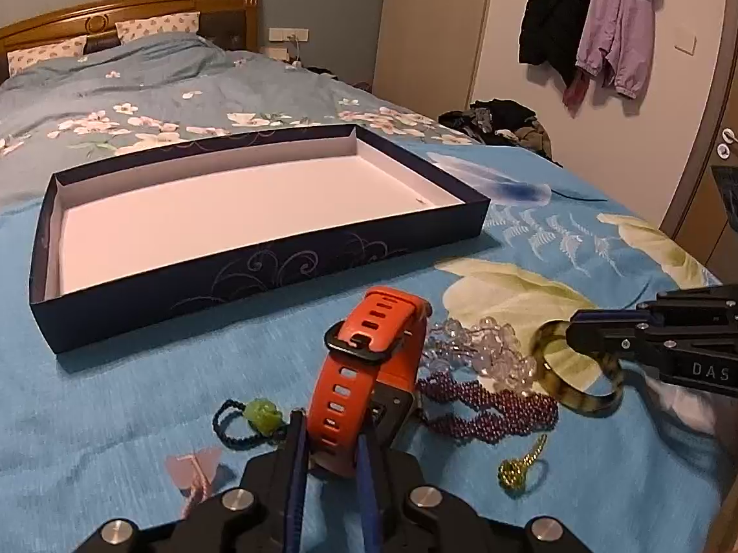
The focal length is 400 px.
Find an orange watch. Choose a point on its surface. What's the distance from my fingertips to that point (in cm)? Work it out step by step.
Where the fingertips would meet: pixel (327, 424), depth ≈ 13.1 cm
Orange watch: pixel (369, 371), depth ≈ 10.7 cm
Forward = object depth - fingertip depth = 10.7 - 13.1 = -2.4 cm
Right of the fingertips ≈ 1.1 cm
Down from the fingertips ≈ -2.1 cm
Straight-line distance = sqrt(forward^2 + right^2 + down^2) = sqrt((-2.4)^2 + 1.1^2 + (-2.1)^2) = 3.4 cm
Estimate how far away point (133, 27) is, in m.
1.402
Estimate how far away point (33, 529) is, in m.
0.102
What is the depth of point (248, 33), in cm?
179.0
